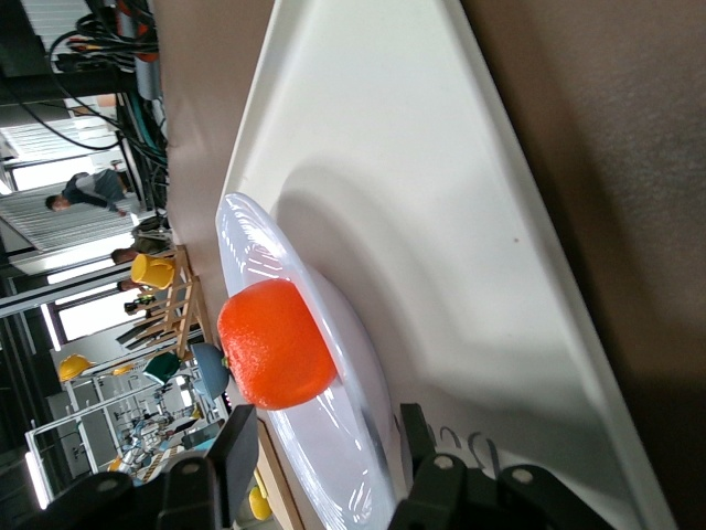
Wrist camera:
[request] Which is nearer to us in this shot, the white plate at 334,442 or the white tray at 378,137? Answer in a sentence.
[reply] The white tray is nearer the lens.
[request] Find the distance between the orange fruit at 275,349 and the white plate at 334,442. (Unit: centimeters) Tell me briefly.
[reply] Roughly 9.6 cm in a straight line.
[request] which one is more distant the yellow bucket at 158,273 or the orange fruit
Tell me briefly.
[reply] the yellow bucket
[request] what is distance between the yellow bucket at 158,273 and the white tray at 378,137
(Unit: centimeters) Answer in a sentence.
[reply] I get 92.5 cm.
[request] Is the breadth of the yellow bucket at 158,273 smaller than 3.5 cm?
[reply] Nope.
